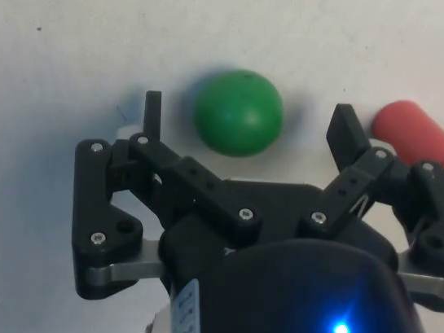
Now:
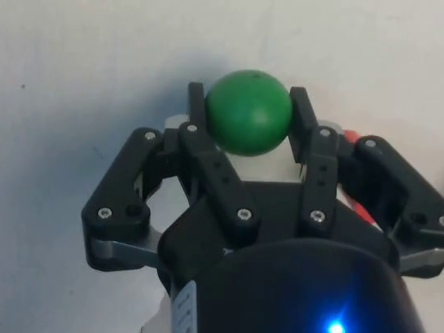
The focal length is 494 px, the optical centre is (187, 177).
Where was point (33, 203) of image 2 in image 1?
[44, 169]
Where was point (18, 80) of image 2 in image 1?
[34, 20]
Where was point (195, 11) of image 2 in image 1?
out of view
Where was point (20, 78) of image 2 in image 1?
[37, 18]
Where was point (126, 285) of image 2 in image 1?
hidden
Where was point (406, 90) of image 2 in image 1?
out of view
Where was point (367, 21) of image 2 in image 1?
out of view
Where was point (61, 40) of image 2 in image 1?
out of view
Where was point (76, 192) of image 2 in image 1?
hidden
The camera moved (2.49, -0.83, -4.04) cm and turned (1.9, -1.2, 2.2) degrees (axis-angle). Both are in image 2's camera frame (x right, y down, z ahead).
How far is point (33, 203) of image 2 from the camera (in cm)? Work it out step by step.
Match in image 1: (44, 169)
Lens distortion: small
Without the rotation = (44, 169) rotated by (-1.9, 1.2, -2.2) degrees = (55, 191)
Disparity in x = 55 - 33 = 22 px
Pixels from centre = 55 - 187 = -132 px
Depth = (focal length * move right - pixels from centre * move ahead) / disparity = (494 * 2.49 - (-132) * (-4.04)) / 22 = (1230.06 - 533.28) / 22 = 696.78 / 22 = 31.7 cm
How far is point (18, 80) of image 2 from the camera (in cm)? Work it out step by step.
Match in image 1: (34, 20)
Lens distortion: small
Without the rotation = (34, 20) rotated by (-1.9, 1.2, -2.2) degrees = (41, 44)
Disparity in y = 44 - 80 = -36 px
Pixels from centre = 44 - 177 = -133 px
Depth = (focal length * move down - pixels from centre * move ahead) / disparity = (494 * (-0.83) - (-133) * (-4.04)) / (-36) = (-410.02 - 537.32) / (-36) = -947.34 / (-36) = 26.3 cm
